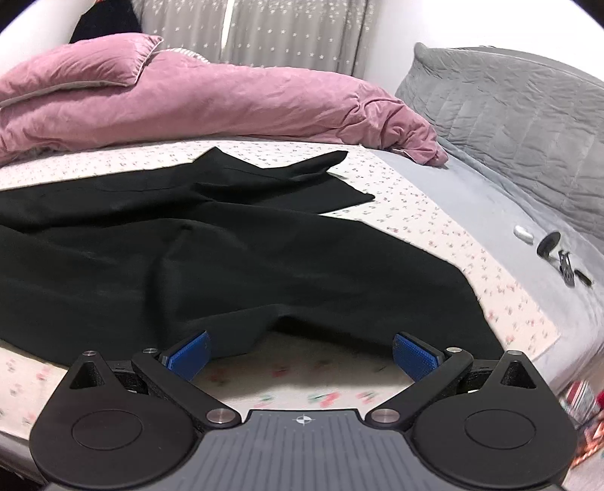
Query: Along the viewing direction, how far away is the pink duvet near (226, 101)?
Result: 22.1 in
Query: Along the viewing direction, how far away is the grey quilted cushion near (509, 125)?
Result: 28.3 in
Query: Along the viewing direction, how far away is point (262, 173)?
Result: 14.8 in
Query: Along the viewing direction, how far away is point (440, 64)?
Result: 41.0 in
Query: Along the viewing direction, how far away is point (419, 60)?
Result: 47.1 in
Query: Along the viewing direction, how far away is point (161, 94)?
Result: 19.5 in
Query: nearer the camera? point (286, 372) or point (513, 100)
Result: point (286, 372)
